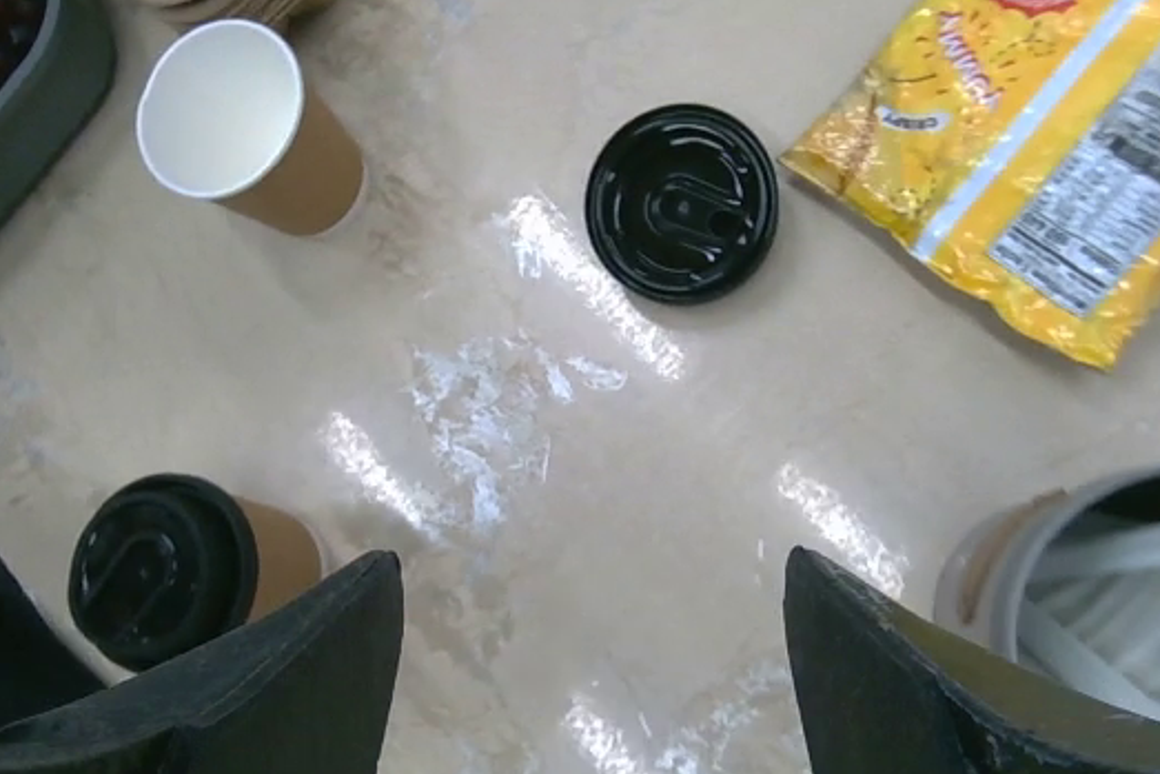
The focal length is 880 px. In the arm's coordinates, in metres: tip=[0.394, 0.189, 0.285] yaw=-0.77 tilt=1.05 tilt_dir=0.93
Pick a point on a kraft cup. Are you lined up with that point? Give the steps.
Kraft cup: at (238, 134)
Going straight down, the gripper lands at: (726, 591)
Offset right in the picture ≈ -0.219 m
Offset up in the picture ≈ 0.216 m
Picture right, in the arm's axes = (cos(yaw), sin(yaw)) = (cos(-0.77), sin(-0.77)) = (0.718, -0.696)
Picture up, in the arm's axes = (-sin(yaw), cos(yaw)) = (0.696, 0.718)
Move = offset right * picture right + offset up * picture up = -0.219 * (0.718, -0.696) + 0.216 * (0.696, 0.718) = (-0.007, 0.308) m
New position = tip + move = (0.394, 0.189) + (-0.007, 0.308) = (0.387, 0.497) m
Length of the move = sqrt((-0.007)^2 + 0.308^2) = 0.308 m
Lined up (within 0.02 m)? 0.308 >= 0.02, so no
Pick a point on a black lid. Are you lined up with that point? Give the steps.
Black lid: at (165, 559)
Going straight down, the gripper lands at: (726, 591)
Offset right in the picture ≈ -0.228 m
Offset up in the picture ≈ 0.013 m
Picture right, in the arm's axes = (cos(yaw), sin(yaw)) = (cos(-0.77), sin(-0.77)) = (0.718, -0.696)
Picture up, in the arm's axes = (-sin(yaw), cos(yaw)) = (0.696, 0.718)
Move = offset right * picture right + offset up * picture up = -0.228 * (0.718, -0.696) + 0.013 * (0.696, 0.718) = (-0.155, 0.168) m
New position = tip + move = (0.394, 0.189) + (-0.155, 0.168) = (0.239, 0.357) m
Length of the move = sqrt((-0.155)^2 + 0.168^2) = 0.229 m
Lined up (within 0.02 m)? 0.229 >= 0.02, so no
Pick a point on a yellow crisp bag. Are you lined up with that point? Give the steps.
Yellow crisp bag: at (1072, 116)
Going straight down, the gripper lands at: (726, 591)
Offset right in the picture ≈ 0.157 m
Offset up in the picture ≈ 0.202 m
Picture right, in the arm's axes = (cos(yaw), sin(yaw)) = (cos(-0.77), sin(-0.77)) = (0.718, -0.696)
Picture up, in the arm's axes = (-sin(yaw), cos(yaw)) = (0.696, 0.718)
Move = offset right * picture right + offset up * picture up = 0.157 * (0.718, -0.696) + 0.202 * (0.696, 0.718) = (0.253, 0.036) m
New position = tip + move = (0.394, 0.189) + (0.253, 0.036) = (0.647, 0.225) m
Length of the move = sqrt(0.253^2 + 0.036^2) = 0.256 m
Lined up (within 0.02 m)? 0.256 >= 0.02, so no
